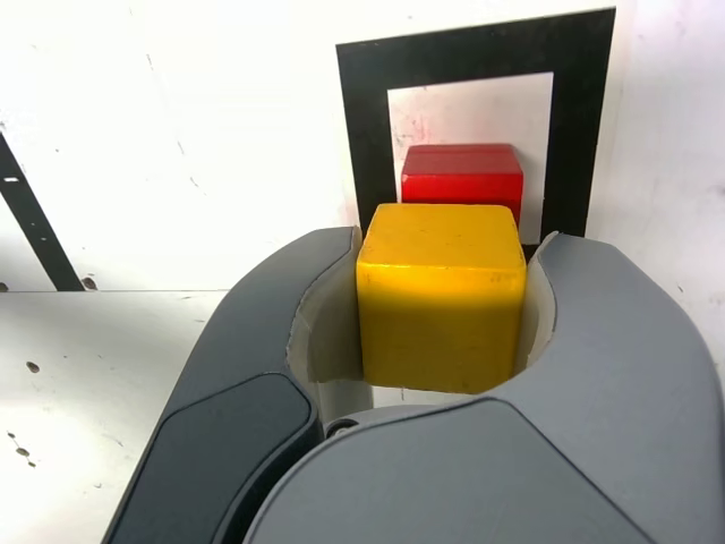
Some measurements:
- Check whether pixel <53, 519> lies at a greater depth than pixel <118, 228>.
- Yes.
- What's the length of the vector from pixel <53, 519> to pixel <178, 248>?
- Roughly 369 millimetres.
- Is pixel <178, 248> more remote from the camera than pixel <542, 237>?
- Yes.
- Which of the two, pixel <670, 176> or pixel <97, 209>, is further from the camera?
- Pixel <97, 209>.
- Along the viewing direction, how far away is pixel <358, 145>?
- Roughly 186 millimetres.
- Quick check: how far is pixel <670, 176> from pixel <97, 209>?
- Roughly 261 millimetres.
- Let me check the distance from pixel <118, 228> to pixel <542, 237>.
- Roughly 209 millimetres.
